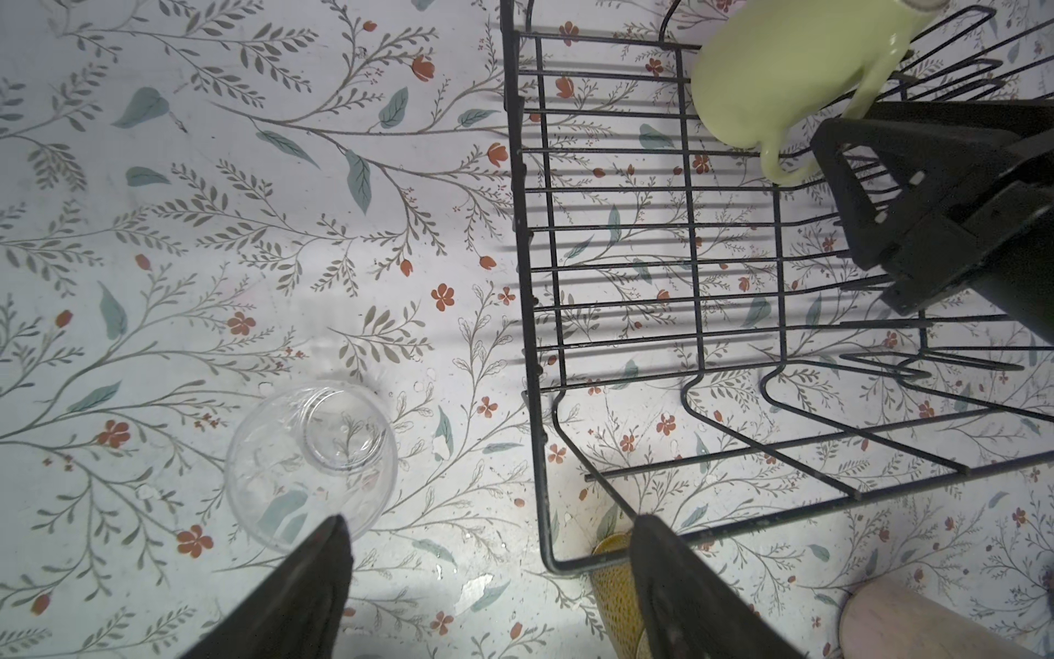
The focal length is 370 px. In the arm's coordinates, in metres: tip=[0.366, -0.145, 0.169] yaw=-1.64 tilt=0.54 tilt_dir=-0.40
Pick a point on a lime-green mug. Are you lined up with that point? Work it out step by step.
Lime-green mug: at (792, 51)
Spot straight below the gripper: (457, 414)
Gap right in the image ~ 0.184 m
Gap up in the image ~ 0.201 m
Image right, in the arm's axes = (cos(yaw), sin(yaw)) = (cos(-1.64), sin(-1.64)) = (-0.069, -0.998)
Image up, in the arm's axes = (-sin(yaw), cos(yaw)) = (0.998, -0.069)
Move = gap right * image right + gap up * image up = 0.184 * (-0.069, -0.998) + 0.201 * (0.998, -0.069) = (0.188, -0.198) m
Target = tip + move = (0.366, -0.145) + (0.188, -0.198) = (0.554, -0.343) m
Distance to move = sqrt(0.188**2 + (-0.198)**2) = 0.273 m
Lined up (within 0.02 m)? 0.273 >= 0.02, so no
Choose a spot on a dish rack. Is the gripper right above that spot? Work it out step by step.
Dish rack: at (697, 298)
Spot straight below the gripper: (457, 414)
Gap right in the image ~ 0.166 m
Gap up in the image ~ 0.076 m
Image right, in the arm's axes = (cos(yaw), sin(yaw)) = (cos(-1.64), sin(-1.64)) = (-0.069, -0.998)
Image up, in the arm's axes = (-sin(yaw), cos(yaw)) = (0.998, -0.069)
Move = gap right * image right + gap up * image up = 0.166 * (-0.069, -0.998) + 0.076 * (0.998, -0.069) = (0.064, -0.171) m
Target = tip + move = (0.366, -0.145) + (0.064, -0.171) = (0.430, -0.316) m
Distance to move = sqrt(0.064**2 + (-0.171)**2) = 0.183 m
Lined up (within 0.02 m)? 0.183 >= 0.02, so no
